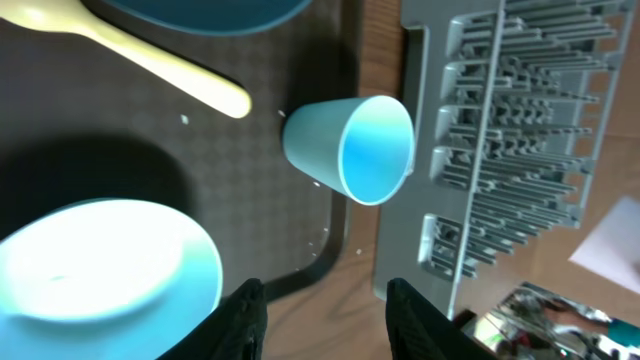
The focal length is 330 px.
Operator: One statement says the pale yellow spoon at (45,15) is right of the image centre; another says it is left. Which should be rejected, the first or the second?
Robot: the first
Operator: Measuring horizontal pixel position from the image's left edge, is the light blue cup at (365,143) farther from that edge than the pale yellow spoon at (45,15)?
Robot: yes
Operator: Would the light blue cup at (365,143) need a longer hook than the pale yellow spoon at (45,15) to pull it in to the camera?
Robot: yes
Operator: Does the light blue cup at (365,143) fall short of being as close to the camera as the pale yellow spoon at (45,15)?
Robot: yes
